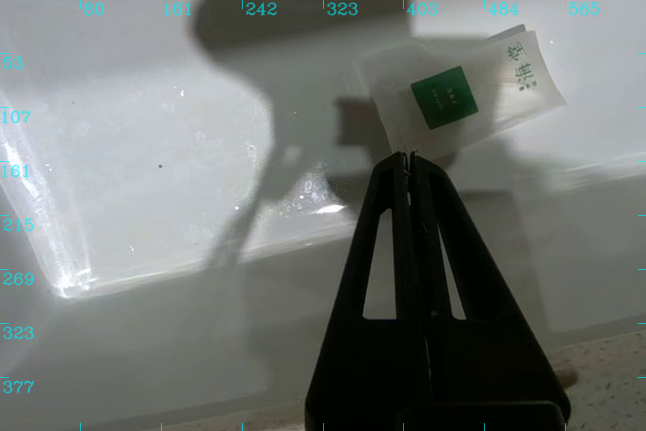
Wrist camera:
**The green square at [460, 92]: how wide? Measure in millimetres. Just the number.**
28

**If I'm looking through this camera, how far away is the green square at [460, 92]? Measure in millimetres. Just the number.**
251

